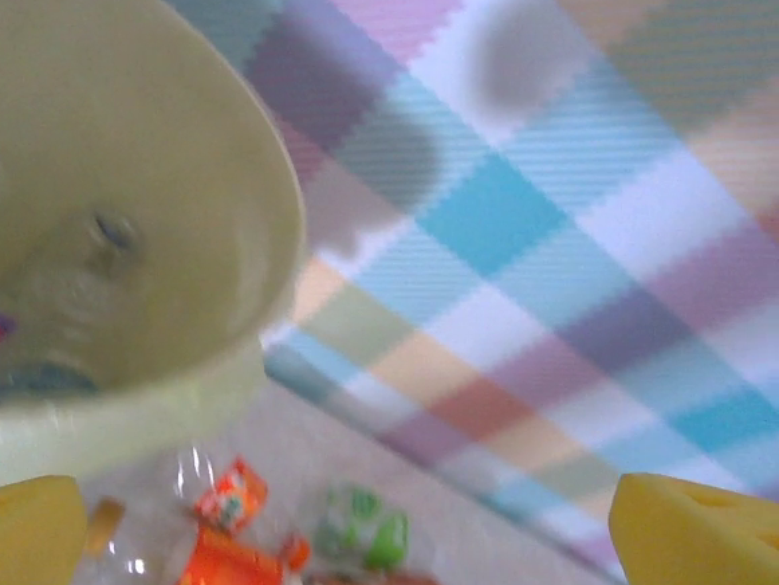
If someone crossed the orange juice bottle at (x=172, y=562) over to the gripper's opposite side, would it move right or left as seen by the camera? Right.
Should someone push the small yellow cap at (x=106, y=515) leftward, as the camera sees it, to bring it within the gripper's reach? No.
